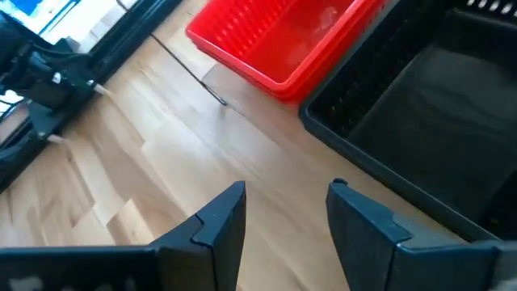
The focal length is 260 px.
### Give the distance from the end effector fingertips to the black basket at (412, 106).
It's 17.9 centimeters.

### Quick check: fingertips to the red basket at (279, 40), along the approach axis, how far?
The red basket at (279, 40) is 21.5 centimeters ahead.

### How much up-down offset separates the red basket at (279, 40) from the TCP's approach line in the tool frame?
Target offset 6.4 centimeters up.

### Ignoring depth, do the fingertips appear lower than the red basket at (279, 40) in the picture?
Yes.

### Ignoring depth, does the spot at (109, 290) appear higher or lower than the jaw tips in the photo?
The spot at (109, 290) is lower in the photo.

